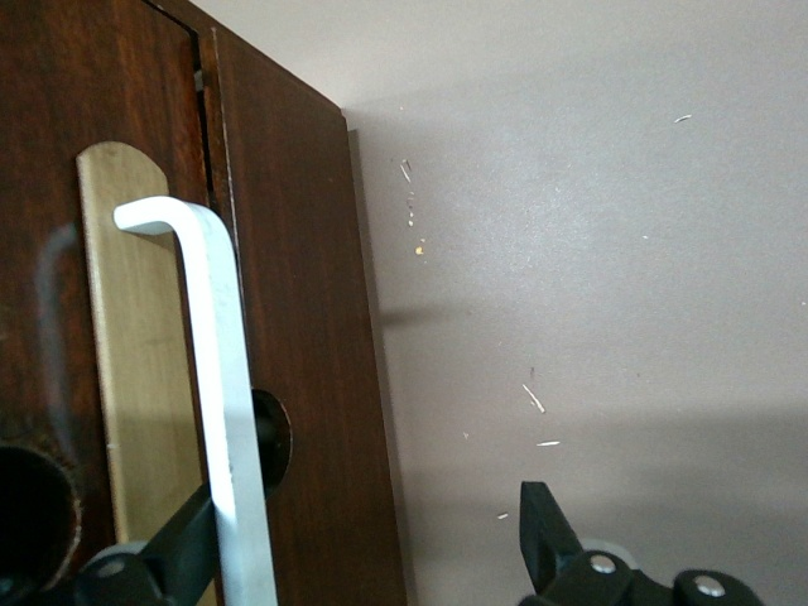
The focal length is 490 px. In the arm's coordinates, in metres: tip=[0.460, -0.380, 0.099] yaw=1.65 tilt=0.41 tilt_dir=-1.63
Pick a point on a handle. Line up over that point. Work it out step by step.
Handle: pixel (221, 366)
Spot straight below the gripper: (469, 415)
Offset right in the picture: about -0.021 m
Offset up in the picture: about 0.049 m
Picture right, in the arm's axes = (cos(yaw), sin(yaw)) = (cos(1.65), sin(1.65)) = (-0.079, 0.997)
Picture up, in the arm's axes = (-sin(yaw), cos(yaw)) = (-0.997, -0.079)
Move = offset right * picture right + offset up * picture up = -0.021 * (-0.079, 0.997) + 0.049 * (-0.997, -0.079) = (-0.047, -0.025) m
New position = tip + move = (0.460, -0.380) + (-0.047, -0.025) = (0.413, -0.405) m
Length of the move = sqrt((-0.047)^2 + (-0.025)^2) = 0.053 m
Lined up before moving (within 0.02 m)? 0.053 >= 0.02, so no
